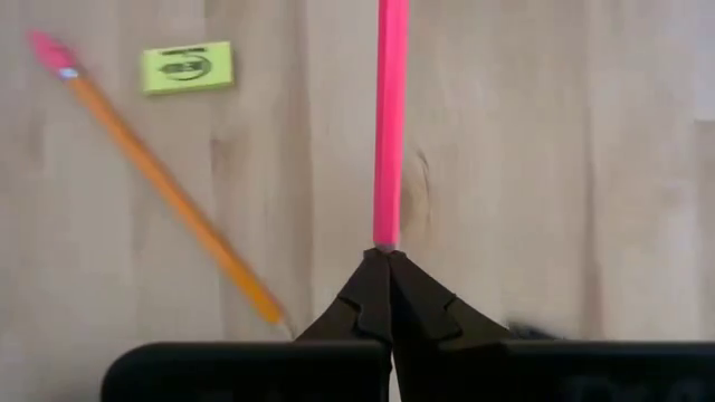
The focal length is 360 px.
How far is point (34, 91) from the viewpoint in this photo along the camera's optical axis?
0.622 ft

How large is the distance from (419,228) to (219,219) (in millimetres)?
101

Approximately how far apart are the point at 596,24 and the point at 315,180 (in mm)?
154

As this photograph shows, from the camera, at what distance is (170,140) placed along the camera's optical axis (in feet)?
0.608

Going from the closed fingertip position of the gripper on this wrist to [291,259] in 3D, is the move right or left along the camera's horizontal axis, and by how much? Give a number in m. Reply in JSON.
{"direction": "left", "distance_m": 0.042}

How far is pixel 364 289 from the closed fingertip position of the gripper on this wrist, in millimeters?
32

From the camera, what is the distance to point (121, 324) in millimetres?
189

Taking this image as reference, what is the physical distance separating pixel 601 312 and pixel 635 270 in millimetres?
25

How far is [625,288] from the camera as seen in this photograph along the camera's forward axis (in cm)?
17.3

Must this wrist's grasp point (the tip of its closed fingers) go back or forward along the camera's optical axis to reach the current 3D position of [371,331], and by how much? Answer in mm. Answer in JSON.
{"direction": "back", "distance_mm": 48}

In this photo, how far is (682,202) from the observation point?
0.559ft

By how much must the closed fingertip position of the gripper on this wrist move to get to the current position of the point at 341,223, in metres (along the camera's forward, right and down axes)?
(0.071, -0.017, -0.008)

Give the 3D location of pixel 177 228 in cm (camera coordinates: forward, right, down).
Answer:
(18.6, -9.1, 1.3)

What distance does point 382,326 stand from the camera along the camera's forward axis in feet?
0.208

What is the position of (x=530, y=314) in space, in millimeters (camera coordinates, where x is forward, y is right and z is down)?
(176, 86, 54)

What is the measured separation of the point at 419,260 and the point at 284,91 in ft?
0.354

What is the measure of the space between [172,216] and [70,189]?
0.058m

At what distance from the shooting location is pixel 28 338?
0.631 feet

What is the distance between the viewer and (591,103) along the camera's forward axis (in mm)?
172

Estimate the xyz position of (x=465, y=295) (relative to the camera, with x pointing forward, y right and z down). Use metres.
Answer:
(0.177, 0.054, 0.045)

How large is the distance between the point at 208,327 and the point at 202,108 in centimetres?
11.2

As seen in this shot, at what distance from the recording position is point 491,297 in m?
0.177
